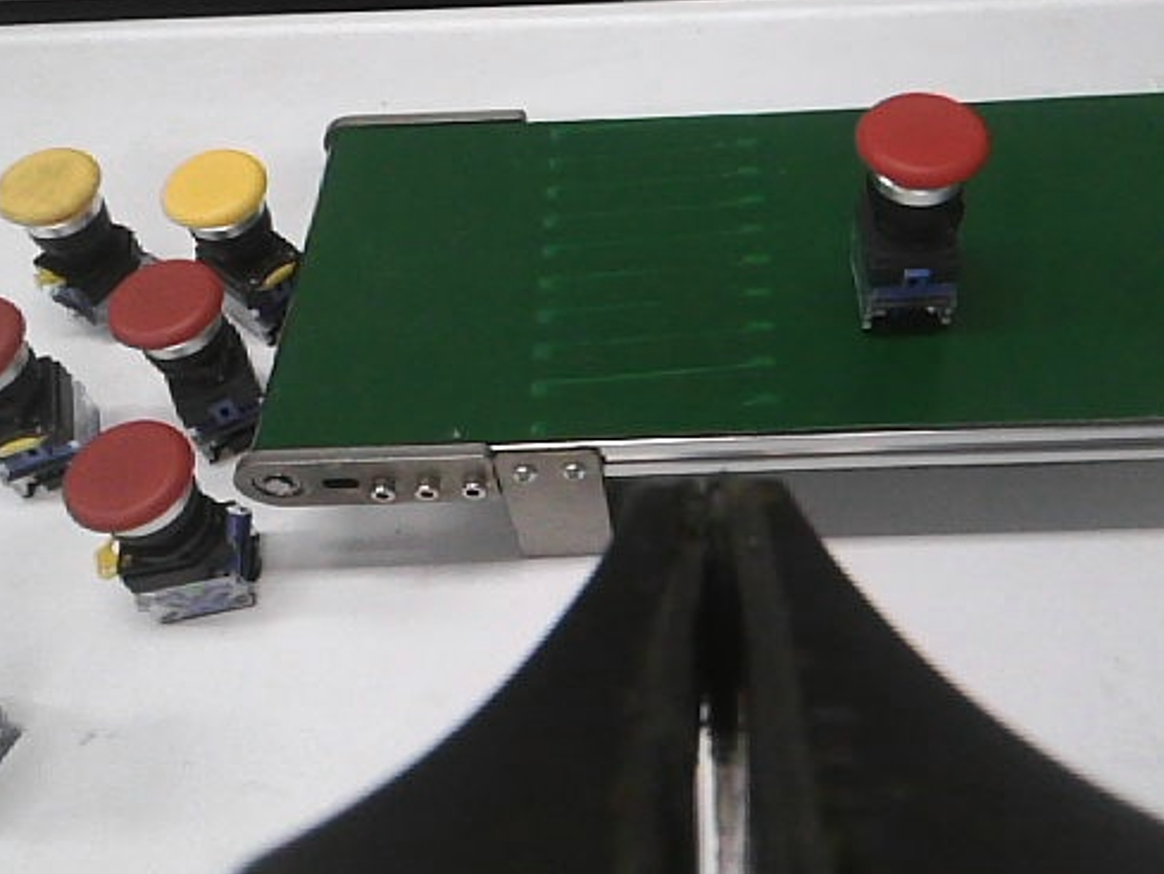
<question>After rotating the frame by 180°, which direction from the red button at column 924, row 141, left or right, would you look to find the yellow button at column 46, row 189?</question>
<answer>Right.</answer>
<question>Imagine arms parked at each side of the frame. Which arm, left or right, would need to stretch less to reach the yellow button at column 46, row 189?</question>
<answer>Left.</answer>
